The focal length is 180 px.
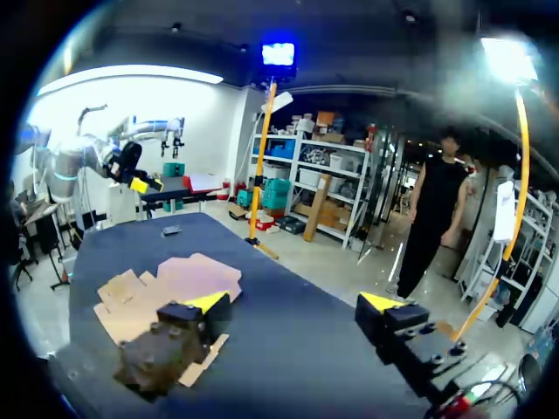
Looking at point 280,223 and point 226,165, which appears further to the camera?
point 226,165

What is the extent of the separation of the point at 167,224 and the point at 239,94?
3.638 metres

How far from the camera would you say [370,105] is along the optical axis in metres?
2.561

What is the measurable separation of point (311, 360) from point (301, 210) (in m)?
2.871

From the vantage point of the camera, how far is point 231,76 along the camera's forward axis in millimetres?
2452

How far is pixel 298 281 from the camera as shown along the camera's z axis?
53.0 cm

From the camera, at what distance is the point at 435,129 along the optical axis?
2374 mm

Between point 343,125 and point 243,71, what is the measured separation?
204.1 centimetres

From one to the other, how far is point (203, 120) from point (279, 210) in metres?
2.268

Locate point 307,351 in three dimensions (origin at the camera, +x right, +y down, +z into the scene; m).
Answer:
(0.032, 0.259, 0.306)

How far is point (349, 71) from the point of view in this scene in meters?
1.947

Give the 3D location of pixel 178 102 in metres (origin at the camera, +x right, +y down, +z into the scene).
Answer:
(-1.981, -2.118, 2.197)

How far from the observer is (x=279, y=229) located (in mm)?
2776

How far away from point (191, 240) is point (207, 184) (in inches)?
37.44

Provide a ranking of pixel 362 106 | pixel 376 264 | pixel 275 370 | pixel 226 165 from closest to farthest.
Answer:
pixel 275 370
pixel 376 264
pixel 362 106
pixel 226 165

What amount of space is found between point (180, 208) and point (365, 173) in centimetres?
280.1

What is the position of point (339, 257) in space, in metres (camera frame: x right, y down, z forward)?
(0.610, 0.441, 2.297)

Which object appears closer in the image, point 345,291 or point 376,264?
point 345,291

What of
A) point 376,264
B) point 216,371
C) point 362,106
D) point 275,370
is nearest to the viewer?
point 216,371

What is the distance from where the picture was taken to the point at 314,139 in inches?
104.25

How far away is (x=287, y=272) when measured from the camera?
564 millimetres

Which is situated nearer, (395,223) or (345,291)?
(345,291)

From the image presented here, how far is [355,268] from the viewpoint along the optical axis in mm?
2117
